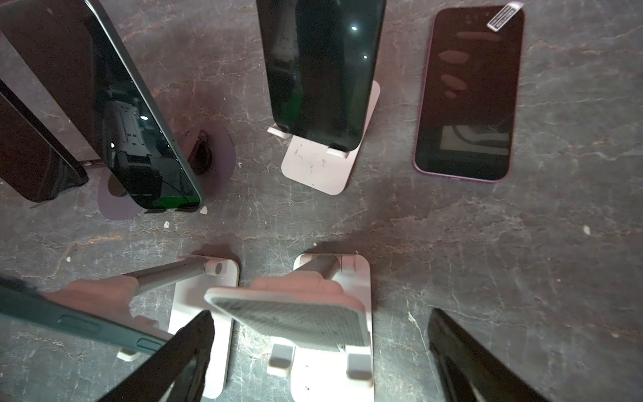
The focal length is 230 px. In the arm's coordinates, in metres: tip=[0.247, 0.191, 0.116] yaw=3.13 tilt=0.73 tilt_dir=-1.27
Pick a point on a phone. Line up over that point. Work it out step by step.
Phone: at (467, 108)
Going straight down, the gripper lands at: (318, 325)
Gap right in the image ≈ 0.102 m
Gap up in the image ≈ 0.140 m
Image right, in the arm's axes = (cos(yaw), sin(yaw)) = (cos(3.13), sin(3.13)) = (-1.000, 0.012)
Image up, in the arm's axes = (-sin(yaw), cos(yaw)) = (-0.012, -1.000)
Move = gap right · image right + gap up · image up = 0.102 · (-1.000, 0.012) + 0.140 · (-0.012, -1.000) = (-0.104, -0.139) m
Goal = tip + move = (0.247, 0.191) + (-0.104, -0.139) = (0.143, 0.052) m
Distance to move = √((-0.104)² + (-0.139)²) = 0.174 m
Lined up to begin with (within 0.02 m)? 0.174 ≥ 0.02, so no
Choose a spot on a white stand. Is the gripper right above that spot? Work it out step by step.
White stand: at (315, 165)
Going straight down, the gripper lands at: (318, 325)
Gap right in the image ≈ -0.029 m
Gap up in the image ≈ 0.104 m
Image right, in the arm's axes = (cos(yaw), sin(yaw)) = (cos(3.13), sin(3.13)) = (-1.000, 0.012)
Image up, in the arm's axes = (-sin(yaw), cos(yaw)) = (-0.012, -1.000)
Move = gap right · image right + gap up · image up = -0.029 · (-1.000, 0.012) + 0.104 · (-0.012, -1.000) = (0.028, -0.104) m
Goal = tip + move = (0.247, 0.191) + (0.028, -0.104) = (0.275, 0.087) m
Distance to move = √(0.028² + (-0.104)²) = 0.108 m
Lined up (within 0.02 m)? 0.108 ≥ 0.02, so no
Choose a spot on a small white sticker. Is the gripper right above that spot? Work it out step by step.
Small white sticker: at (501, 21)
Going straight down, the gripper lands at: (318, 325)
Gap right in the image ≈ 0.136 m
Gap up in the image ≈ 0.211 m
Image right, in the arm's axes = (cos(yaw), sin(yaw)) = (cos(3.13), sin(3.13)) = (-1.000, 0.012)
Image up, in the arm's axes = (-sin(yaw), cos(yaw)) = (-0.012, -1.000)
Move = gap right · image right + gap up · image up = 0.136 · (-1.000, 0.012) + 0.211 · (-0.012, -1.000) = (-0.139, -0.209) m
Goal = tip + move = (0.247, 0.191) + (-0.139, -0.209) = (0.108, -0.018) m
Distance to move = √((-0.139)² + (-0.209)²) = 0.251 m
Lined up (within 0.02 m)? 0.251 ≥ 0.02, so no
